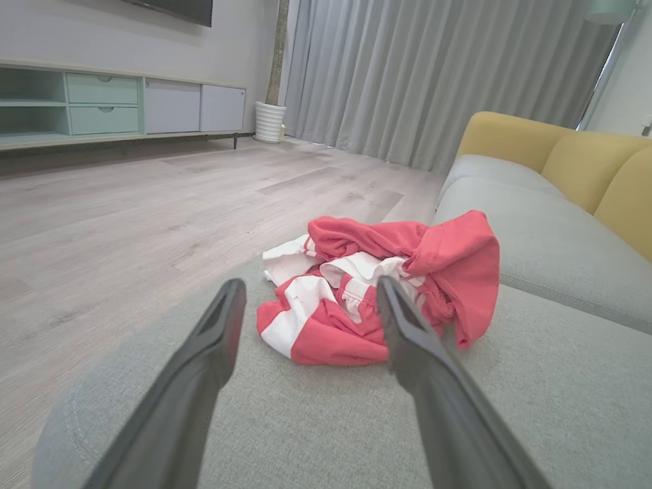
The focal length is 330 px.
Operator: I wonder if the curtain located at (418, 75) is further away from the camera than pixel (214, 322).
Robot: Yes
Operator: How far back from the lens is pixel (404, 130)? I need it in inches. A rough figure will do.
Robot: 146in
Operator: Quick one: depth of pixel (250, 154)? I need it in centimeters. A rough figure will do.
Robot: 282cm
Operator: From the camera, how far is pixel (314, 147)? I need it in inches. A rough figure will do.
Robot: 148in
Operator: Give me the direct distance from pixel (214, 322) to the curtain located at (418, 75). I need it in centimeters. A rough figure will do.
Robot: 395cm
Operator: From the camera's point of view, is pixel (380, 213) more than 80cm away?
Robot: Yes
